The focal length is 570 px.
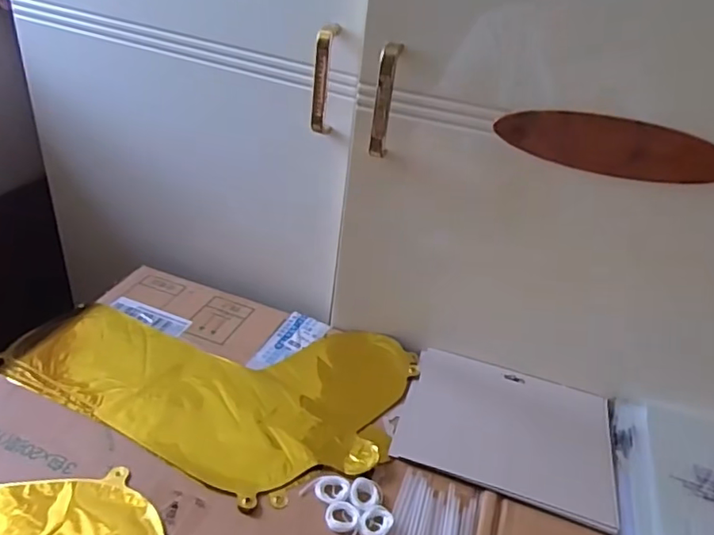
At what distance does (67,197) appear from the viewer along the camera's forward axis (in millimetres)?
872

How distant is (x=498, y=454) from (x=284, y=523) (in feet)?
0.713

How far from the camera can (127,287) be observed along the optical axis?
0.720m

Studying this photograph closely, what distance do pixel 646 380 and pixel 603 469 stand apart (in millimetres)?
124

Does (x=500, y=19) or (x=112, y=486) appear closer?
(x=112, y=486)

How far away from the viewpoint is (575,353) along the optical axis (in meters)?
0.654

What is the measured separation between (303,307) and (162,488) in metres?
0.572

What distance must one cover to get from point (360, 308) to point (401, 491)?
24.5 centimetres

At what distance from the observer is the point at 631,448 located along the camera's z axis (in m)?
0.569

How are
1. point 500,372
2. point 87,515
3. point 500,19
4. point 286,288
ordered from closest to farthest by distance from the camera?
point 87,515 < point 500,372 < point 500,19 < point 286,288

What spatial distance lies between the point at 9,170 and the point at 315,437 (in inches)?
36.39

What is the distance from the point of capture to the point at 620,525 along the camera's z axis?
50.0 centimetres

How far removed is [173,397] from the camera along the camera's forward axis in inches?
22.05

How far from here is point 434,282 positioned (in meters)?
0.689

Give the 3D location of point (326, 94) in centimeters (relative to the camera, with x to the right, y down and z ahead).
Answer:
(-3.1, -17.0, 56.4)

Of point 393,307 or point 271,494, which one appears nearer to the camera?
point 271,494

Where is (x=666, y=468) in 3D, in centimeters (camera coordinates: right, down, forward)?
(29.3, 19.0, 54.3)

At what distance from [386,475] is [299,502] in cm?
8.3

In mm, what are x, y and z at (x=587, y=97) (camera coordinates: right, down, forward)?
(284, -209, 718)

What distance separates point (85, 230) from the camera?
0.917m

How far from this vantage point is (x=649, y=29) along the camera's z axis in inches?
26.34

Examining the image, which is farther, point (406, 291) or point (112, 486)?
point (406, 291)

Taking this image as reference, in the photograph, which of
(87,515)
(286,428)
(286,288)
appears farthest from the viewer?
(286,288)
